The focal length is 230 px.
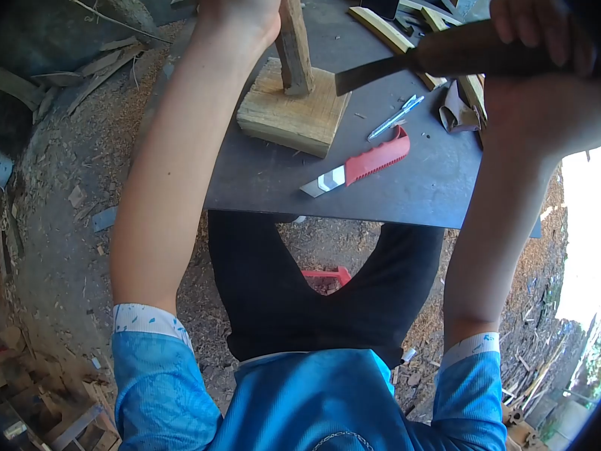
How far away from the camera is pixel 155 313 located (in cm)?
16.6

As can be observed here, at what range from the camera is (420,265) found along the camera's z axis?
38.6cm

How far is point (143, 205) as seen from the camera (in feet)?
0.424

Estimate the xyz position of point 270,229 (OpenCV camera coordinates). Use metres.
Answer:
(-0.059, 0.008, 0.454)

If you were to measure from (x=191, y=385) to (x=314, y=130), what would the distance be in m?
0.278

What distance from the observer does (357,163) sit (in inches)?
9.95

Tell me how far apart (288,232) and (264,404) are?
768 mm

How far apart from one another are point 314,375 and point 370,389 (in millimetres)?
84

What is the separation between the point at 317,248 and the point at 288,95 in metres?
0.797

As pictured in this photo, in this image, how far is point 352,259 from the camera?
39.14 inches

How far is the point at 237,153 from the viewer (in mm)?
259

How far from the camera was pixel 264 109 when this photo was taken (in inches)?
8.84

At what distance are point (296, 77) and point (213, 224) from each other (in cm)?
34.5

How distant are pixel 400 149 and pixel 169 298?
31.3 cm

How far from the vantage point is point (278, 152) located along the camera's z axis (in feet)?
0.871

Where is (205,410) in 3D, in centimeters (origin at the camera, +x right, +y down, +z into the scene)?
(-9.2, 18.4, 16.0)

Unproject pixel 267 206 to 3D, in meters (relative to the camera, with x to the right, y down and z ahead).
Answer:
(-0.038, -0.021, 0.260)

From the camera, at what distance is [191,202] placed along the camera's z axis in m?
0.160
